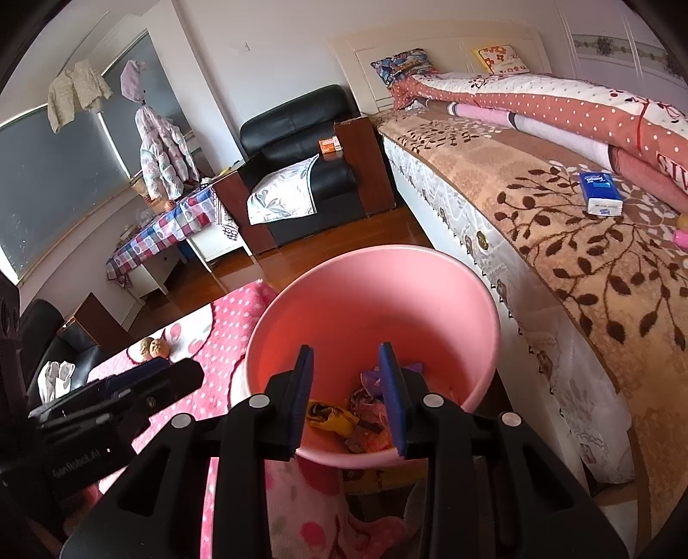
Seen from the camera, the spot at <126, 313> lies at a depth of 5.4ft.
The depth of the spot at <555, 174> is 1.0ft.
The 3D distance between the spot at <244, 244> and the spot at <126, 313> comes to 4.3ft.
